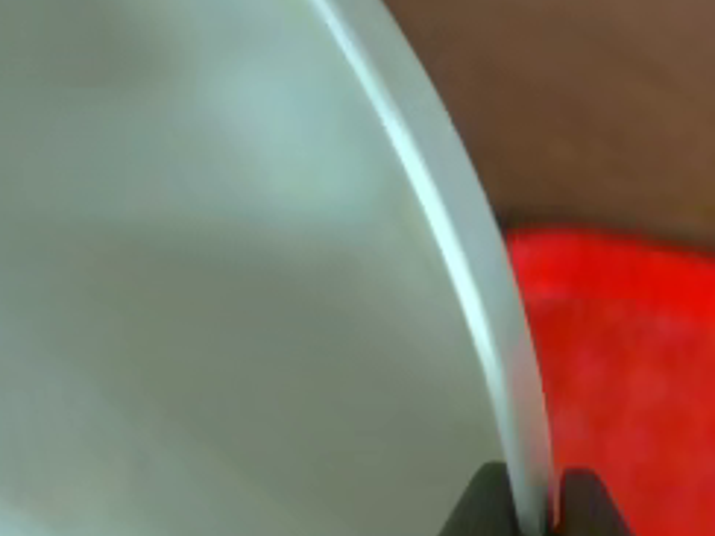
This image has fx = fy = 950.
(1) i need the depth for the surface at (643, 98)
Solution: Around 30.3cm.
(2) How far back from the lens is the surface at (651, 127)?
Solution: Around 29.9cm.
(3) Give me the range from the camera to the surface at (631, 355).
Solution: Around 27.3cm.
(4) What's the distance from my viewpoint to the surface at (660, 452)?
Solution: Around 26.3cm.
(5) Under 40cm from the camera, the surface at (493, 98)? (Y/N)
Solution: Y.
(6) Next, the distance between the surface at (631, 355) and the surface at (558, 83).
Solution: Around 9.7cm.
